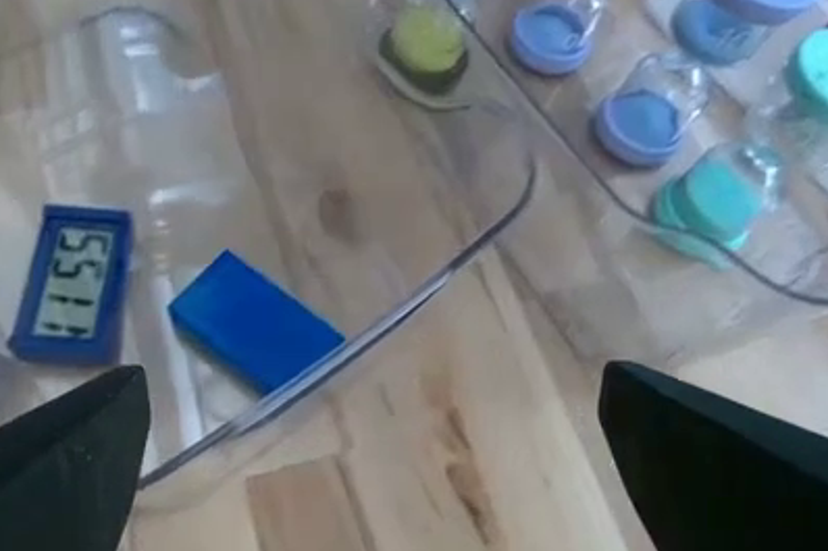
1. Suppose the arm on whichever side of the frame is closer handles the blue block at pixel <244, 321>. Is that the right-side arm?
no
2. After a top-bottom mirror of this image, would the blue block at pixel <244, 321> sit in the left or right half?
left
